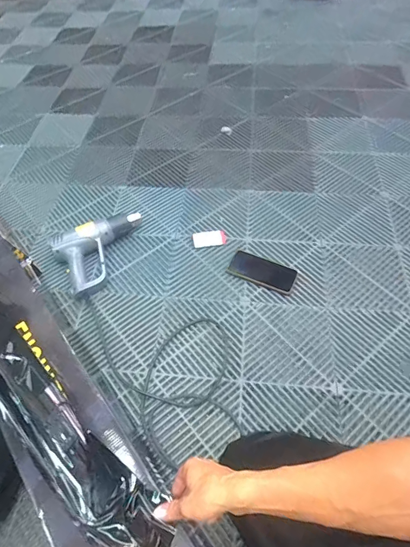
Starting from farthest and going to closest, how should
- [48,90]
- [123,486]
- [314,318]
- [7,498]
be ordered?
[48,90] → [314,318] → [7,498] → [123,486]

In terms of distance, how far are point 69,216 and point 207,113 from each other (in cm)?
70.5

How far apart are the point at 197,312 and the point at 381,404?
0.445m

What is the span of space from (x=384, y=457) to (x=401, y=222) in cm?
88.0

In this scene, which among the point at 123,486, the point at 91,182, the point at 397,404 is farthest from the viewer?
the point at 91,182

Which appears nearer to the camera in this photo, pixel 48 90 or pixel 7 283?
pixel 7 283

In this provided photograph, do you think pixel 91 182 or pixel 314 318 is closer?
pixel 314 318

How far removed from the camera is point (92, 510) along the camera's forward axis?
50.3 centimetres

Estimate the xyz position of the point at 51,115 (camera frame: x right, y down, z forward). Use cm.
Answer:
(-62.0, -64.0, 149.3)

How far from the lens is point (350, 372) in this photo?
804 mm

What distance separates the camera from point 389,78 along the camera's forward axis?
66.73 inches

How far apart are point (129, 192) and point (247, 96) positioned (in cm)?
73.5

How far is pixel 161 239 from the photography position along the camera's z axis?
1050mm

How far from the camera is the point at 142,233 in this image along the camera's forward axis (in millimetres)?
1062

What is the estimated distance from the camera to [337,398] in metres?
0.772

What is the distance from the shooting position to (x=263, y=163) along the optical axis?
1242mm

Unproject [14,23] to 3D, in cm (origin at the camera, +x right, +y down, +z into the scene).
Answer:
(-114.4, -150.2, 221.5)

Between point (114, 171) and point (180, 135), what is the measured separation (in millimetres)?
300

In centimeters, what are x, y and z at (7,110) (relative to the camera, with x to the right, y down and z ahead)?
(-82.3, -67.8, 153.6)

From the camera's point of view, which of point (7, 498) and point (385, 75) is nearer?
point (7, 498)

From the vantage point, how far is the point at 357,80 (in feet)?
5.355

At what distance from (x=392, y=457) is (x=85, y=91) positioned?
5.641ft

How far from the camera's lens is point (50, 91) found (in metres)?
1.597
